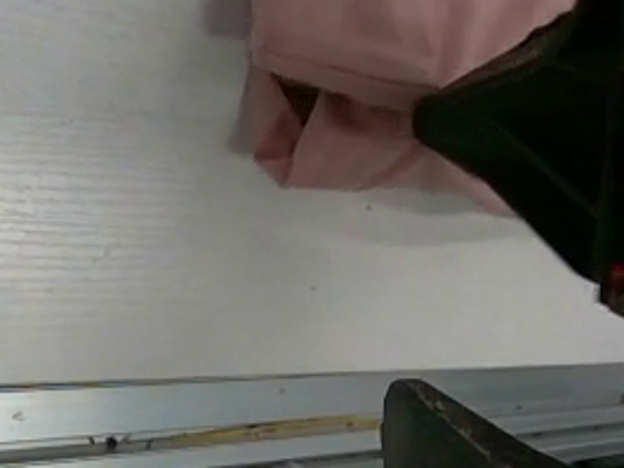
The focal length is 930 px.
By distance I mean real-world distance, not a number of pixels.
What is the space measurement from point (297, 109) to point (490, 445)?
213 millimetres

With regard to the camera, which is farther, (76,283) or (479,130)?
(76,283)

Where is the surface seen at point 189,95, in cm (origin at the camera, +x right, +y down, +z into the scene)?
(-4.1, -4.6, 30.7)

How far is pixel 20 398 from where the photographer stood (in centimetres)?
30.4

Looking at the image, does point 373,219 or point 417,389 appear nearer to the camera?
point 417,389

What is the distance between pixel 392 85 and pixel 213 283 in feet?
0.31

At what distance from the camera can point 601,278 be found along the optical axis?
0.783ft

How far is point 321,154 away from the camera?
312 millimetres

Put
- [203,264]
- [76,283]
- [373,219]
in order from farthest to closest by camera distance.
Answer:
[373,219] > [203,264] > [76,283]

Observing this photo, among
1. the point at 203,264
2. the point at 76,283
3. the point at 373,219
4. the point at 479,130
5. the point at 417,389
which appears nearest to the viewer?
the point at 417,389

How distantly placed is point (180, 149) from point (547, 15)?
151 millimetres

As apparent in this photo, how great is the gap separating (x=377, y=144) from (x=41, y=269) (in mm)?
118

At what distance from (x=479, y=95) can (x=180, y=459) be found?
7.25 inches

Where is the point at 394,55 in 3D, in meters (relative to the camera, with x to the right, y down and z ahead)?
(0.025, -0.056, 0.301)

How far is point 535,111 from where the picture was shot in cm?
25.4

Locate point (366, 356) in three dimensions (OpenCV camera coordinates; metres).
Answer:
(0.022, 0.051, 0.392)

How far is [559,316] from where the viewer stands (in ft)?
1.53

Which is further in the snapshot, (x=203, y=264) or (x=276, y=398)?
(x=276, y=398)

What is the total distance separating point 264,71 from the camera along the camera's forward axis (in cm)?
30.6

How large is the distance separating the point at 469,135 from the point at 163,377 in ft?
0.45

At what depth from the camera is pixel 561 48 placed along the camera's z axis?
239 millimetres

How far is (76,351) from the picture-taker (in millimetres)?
304

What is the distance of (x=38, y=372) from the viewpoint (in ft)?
0.97
